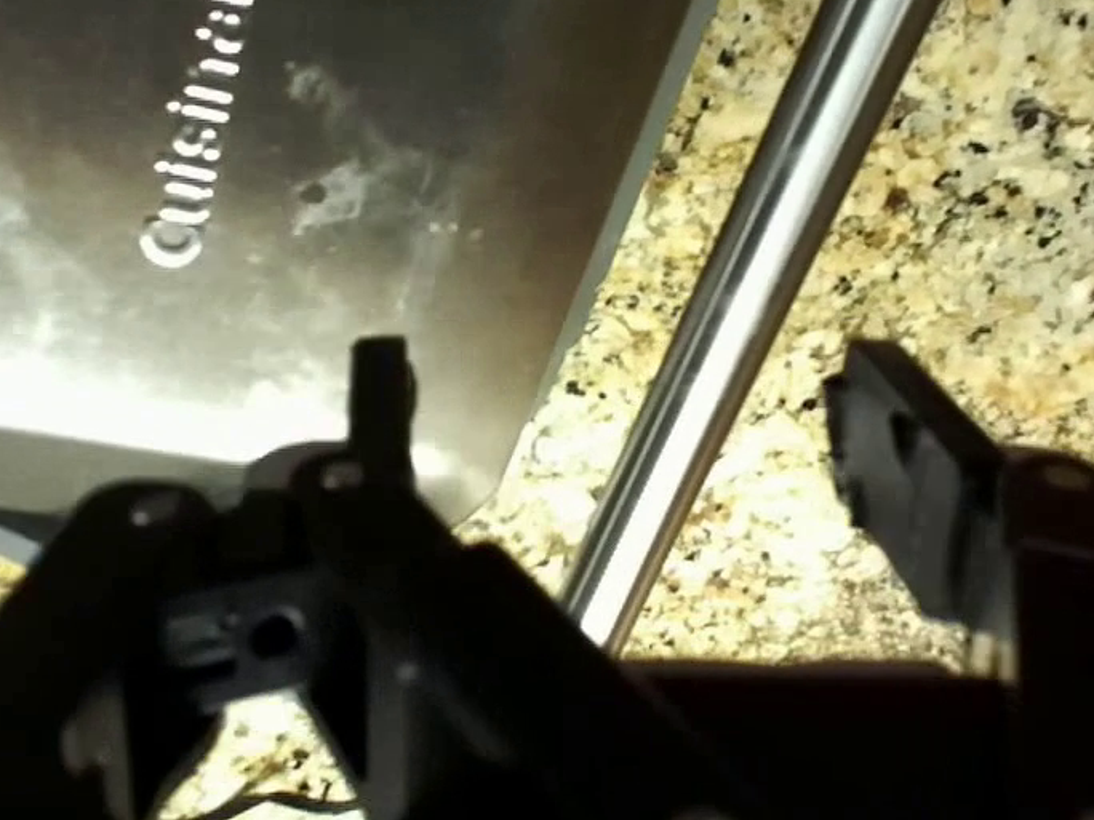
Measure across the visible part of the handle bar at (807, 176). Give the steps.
Physical size ≈ 2.1 cm
Opposite edges: (756, 152), (844, 194)
Size in the image = √((844 - 756)² + (194 - 152)²) = 98 px
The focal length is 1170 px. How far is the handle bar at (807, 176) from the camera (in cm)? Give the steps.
Distance from the camera = focal length × physical size / size in the image = 1170 × 2.1 / 98 = 25.1 cm
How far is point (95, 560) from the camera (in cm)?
10.7
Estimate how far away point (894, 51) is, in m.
0.24
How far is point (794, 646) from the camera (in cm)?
57.6
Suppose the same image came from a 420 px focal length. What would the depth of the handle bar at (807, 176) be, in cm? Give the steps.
Distance from the camera = focal length × physical size / size in the image = 420 × 2.1 / 98 = 9.0 cm
